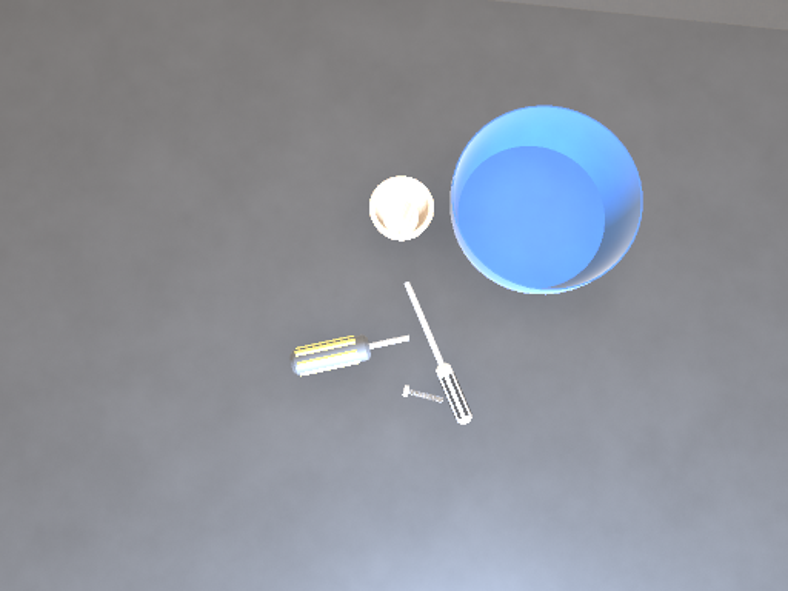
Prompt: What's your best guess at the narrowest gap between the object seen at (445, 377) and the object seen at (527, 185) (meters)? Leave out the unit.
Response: 0.050

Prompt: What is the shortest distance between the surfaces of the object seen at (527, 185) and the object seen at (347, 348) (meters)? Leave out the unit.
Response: 0.076

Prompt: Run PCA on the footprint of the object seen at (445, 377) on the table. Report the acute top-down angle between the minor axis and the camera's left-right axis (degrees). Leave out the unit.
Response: 26

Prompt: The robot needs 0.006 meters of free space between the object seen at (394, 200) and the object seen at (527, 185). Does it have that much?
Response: Yes.

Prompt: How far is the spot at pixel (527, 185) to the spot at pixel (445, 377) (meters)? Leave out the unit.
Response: 0.176

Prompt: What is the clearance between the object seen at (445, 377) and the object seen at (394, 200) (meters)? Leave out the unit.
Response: 0.034

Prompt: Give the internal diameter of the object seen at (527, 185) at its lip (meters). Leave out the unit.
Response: 0.142

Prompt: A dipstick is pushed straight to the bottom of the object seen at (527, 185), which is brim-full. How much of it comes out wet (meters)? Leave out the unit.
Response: 0.056

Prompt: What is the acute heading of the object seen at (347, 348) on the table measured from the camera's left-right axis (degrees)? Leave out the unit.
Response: 12

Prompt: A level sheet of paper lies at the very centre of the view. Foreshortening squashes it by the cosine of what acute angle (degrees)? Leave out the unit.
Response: 9

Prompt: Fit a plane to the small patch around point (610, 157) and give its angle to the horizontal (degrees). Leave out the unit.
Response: 84

